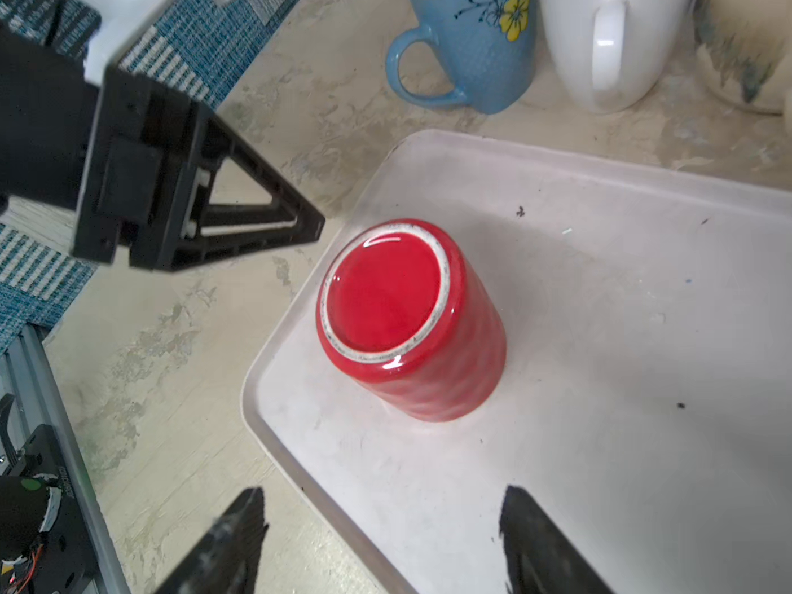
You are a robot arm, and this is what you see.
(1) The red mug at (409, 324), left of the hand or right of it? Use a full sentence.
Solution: The lateral correction needed for the red mug at (409, 324) is to the right.
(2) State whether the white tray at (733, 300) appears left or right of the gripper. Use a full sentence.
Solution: In this image, the white tray at (733, 300) sits on the gripper's right.
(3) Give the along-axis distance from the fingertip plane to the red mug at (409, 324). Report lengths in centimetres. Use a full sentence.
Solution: The forward offset of the red mug at (409, 324) from the gripper's fingertips along the tool axis is 8.6 centimetres.
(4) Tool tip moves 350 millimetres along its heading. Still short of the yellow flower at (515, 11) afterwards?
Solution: No
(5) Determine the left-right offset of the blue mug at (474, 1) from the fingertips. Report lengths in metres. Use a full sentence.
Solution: With respect to the gripper tips, the lateral displacement of the blue mug at (474, 1) is 0.054 metres right.
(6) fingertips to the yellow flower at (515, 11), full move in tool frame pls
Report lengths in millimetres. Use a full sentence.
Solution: The hand-frame displacement from the fingertips to the yellow flower at (515, 11) is 84 millimetres right, 133 millimetres up and 237 millimetres forward.
